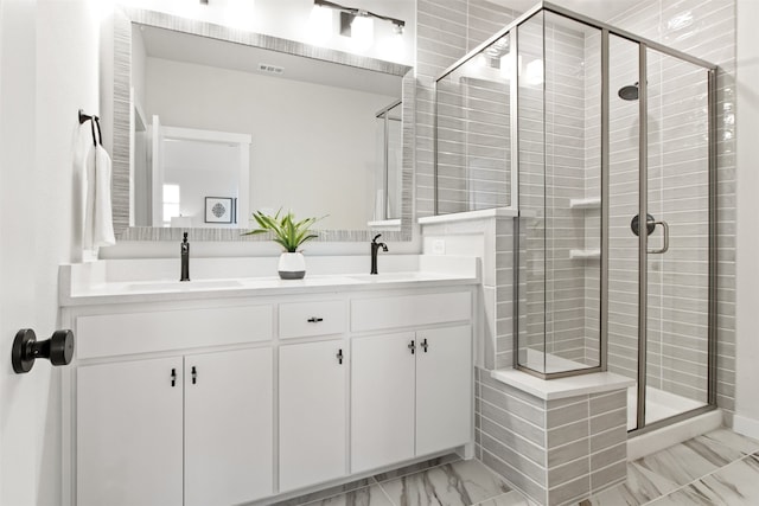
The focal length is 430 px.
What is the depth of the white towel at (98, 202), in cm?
158.4
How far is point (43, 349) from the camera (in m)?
0.649
